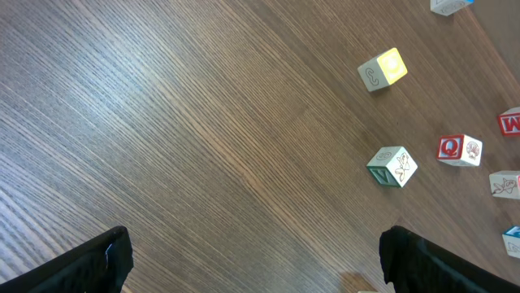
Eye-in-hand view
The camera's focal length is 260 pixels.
> Counting pixel columns from the left edge, does the green-and-white cube at (x=392, y=166) come after the middle column?
yes
> If one sentence says the yellow cube at (x=382, y=69) is not left of centre and another says the yellow cube at (x=382, y=69) is not right of centre, which sentence is wrong, the second or the first?
the second
> To drag the green-and-white cube at (x=392, y=166) away from the centre of the photo, which way should it be pulled, right or left?
right
